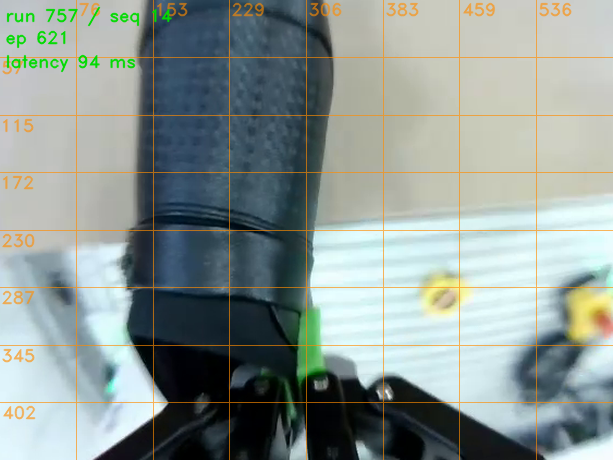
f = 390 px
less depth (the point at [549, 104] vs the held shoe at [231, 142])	The held shoe at [231, 142].
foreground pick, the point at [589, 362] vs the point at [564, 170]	The point at [564, 170].
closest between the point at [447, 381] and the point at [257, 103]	The point at [257, 103].
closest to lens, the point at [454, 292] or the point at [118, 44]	The point at [118, 44].
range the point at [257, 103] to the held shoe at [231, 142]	15 mm.
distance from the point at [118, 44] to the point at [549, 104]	339 mm.
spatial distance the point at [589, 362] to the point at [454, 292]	405 mm.
